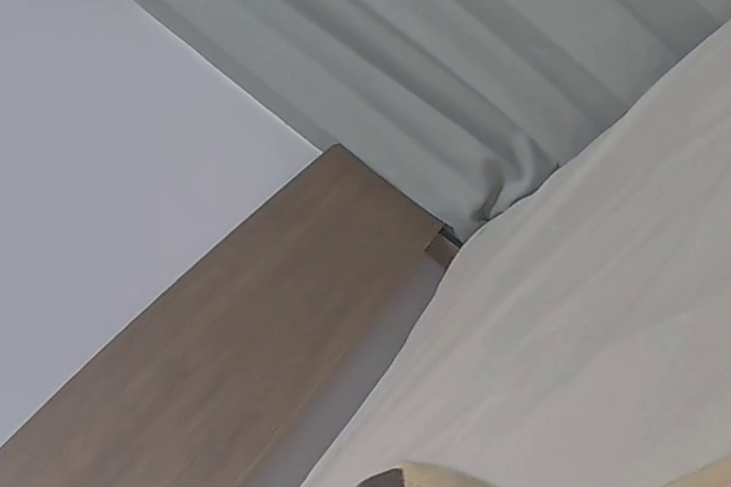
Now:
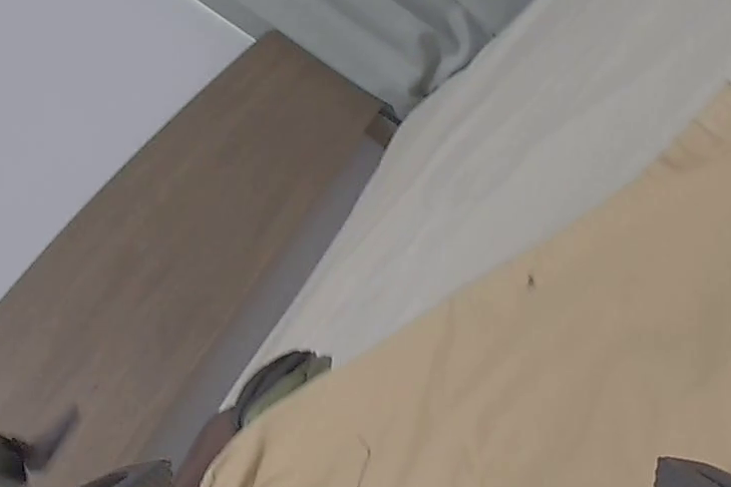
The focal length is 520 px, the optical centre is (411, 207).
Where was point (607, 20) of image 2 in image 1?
[681, 198]
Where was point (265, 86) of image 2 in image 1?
[327, 201]
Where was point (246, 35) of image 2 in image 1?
[312, 147]
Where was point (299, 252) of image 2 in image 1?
[351, 374]
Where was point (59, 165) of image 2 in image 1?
[121, 267]
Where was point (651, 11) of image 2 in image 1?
[730, 205]
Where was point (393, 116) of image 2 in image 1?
[454, 238]
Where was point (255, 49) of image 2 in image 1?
[319, 163]
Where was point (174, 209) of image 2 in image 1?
[231, 323]
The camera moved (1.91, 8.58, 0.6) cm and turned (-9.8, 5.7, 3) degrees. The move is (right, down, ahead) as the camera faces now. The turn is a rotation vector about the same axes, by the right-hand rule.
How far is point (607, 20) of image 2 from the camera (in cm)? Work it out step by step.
Same point in image 1: (681, 198)
Lens distortion: too large to triangulate
Depth by eye ~ 50.9 cm
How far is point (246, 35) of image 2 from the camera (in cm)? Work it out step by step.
Same point in image 1: (312, 147)
Lens distortion: too large to triangulate
Depth by eye ~ 139.8 cm
